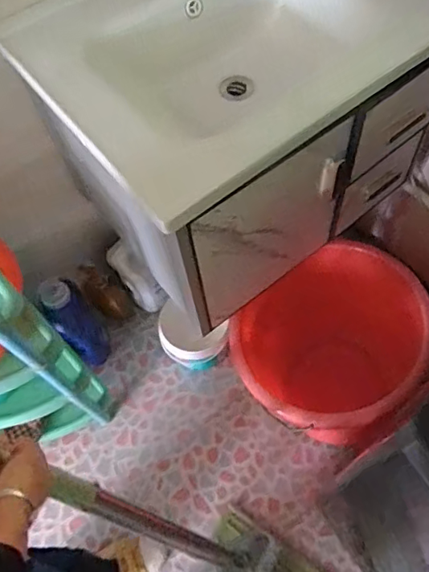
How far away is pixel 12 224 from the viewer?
1.116 metres

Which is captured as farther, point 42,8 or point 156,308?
point 156,308

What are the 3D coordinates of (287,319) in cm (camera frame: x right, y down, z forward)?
(17.0, 7.6, 117.7)

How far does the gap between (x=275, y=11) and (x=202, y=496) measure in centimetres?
103.2

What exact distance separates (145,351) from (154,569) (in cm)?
49.4

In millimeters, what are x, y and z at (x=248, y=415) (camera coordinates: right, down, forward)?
(87, 322, 1293)

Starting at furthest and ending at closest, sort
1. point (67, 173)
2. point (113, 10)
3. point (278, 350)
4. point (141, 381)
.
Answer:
point (141, 381) → point (278, 350) → point (67, 173) → point (113, 10)

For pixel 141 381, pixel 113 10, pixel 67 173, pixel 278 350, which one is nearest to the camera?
pixel 113 10

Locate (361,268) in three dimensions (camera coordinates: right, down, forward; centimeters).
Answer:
(32.0, -3.8, 108.8)

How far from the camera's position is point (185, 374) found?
4.373 feet

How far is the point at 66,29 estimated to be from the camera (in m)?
0.757

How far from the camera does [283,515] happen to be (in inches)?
46.87

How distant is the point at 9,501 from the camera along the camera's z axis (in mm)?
465

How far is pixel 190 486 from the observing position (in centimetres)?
123.8

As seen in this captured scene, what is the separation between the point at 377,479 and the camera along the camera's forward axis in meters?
1.130

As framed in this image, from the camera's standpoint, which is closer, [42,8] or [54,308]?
[42,8]

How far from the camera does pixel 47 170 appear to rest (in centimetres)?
106.2

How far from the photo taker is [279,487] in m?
1.219

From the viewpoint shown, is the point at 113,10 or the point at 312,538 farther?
the point at 312,538

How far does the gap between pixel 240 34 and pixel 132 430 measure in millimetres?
946

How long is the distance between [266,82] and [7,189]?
1.869 ft

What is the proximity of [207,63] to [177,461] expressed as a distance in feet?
2.993

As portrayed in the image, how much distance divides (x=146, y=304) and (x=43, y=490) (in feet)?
2.668
